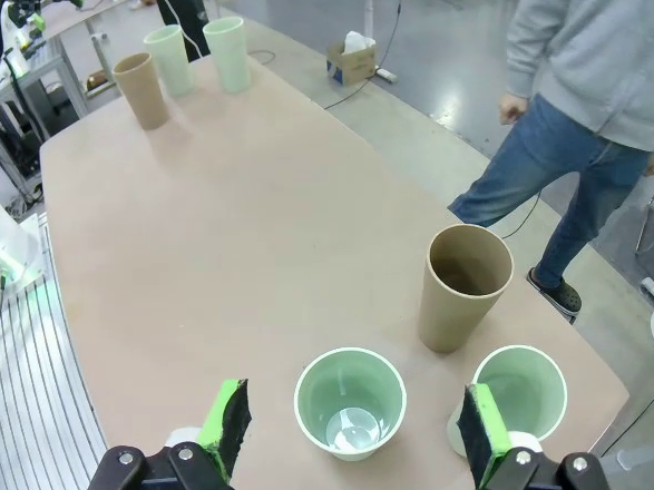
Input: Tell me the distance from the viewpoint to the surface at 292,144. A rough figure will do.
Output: About 736 millimeters
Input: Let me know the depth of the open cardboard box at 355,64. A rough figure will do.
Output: About 2364 millimeters
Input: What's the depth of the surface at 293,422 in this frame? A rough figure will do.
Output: About 441 millimeters
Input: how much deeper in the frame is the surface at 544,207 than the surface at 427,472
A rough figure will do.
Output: About 1368 millimeters
